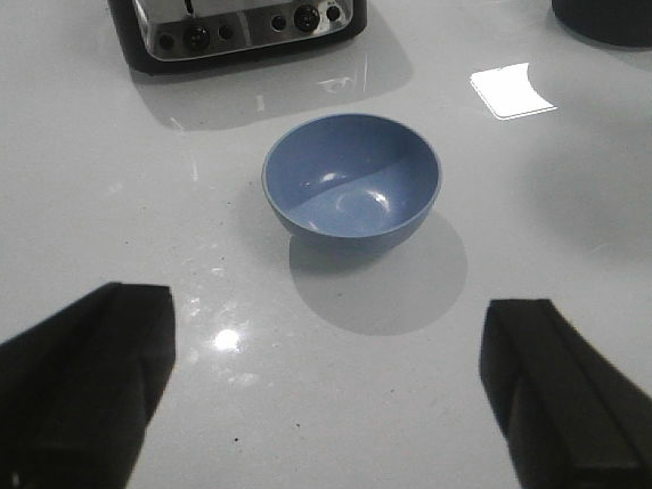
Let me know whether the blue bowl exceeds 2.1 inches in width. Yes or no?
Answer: yes
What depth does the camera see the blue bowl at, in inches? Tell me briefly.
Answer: Estimated at 18.9 inches.
